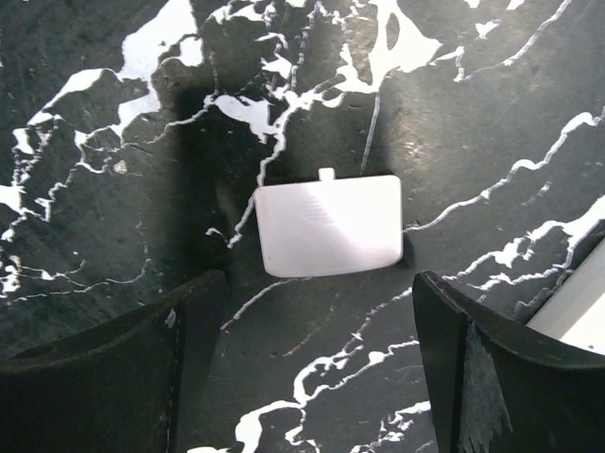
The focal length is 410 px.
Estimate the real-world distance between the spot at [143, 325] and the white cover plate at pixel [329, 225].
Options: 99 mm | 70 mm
70 mm

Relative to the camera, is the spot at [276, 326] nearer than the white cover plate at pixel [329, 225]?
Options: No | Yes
No

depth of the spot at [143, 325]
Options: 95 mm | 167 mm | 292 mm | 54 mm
95 mm

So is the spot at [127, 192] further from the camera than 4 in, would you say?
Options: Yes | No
Yes

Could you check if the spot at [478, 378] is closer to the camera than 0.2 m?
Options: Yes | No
Yes

